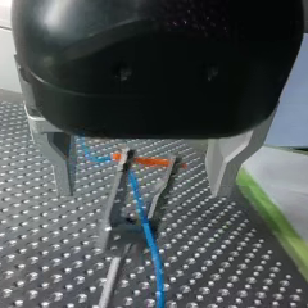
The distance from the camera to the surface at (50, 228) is 381 mm.
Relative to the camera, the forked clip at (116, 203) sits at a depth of 201 mm.
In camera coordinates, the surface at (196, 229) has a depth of 464 mm.
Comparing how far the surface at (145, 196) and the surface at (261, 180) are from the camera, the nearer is the surface at (145, 196).
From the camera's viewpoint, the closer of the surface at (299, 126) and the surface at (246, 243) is the surface at (246, 243).
